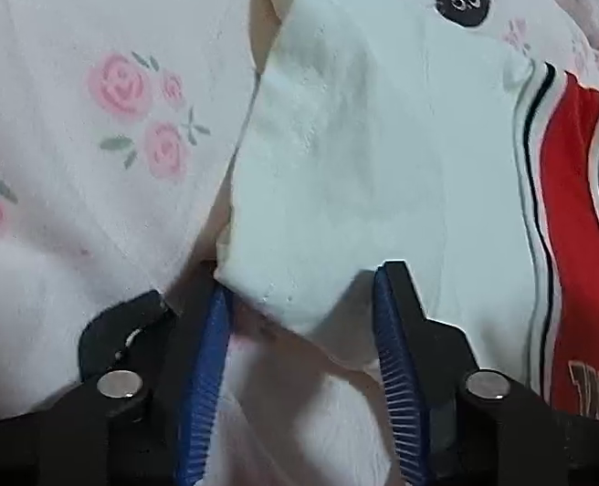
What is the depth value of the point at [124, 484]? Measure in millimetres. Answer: ~71 millimetres
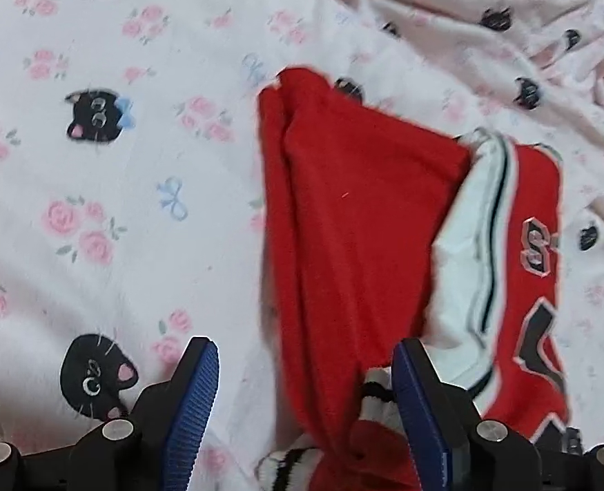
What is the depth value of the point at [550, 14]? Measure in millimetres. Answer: ~310 millimetres
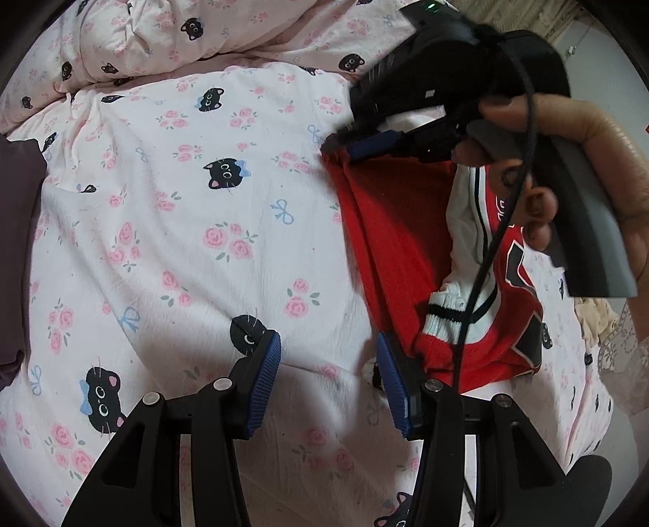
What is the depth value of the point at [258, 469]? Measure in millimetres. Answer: ~78 millimetres
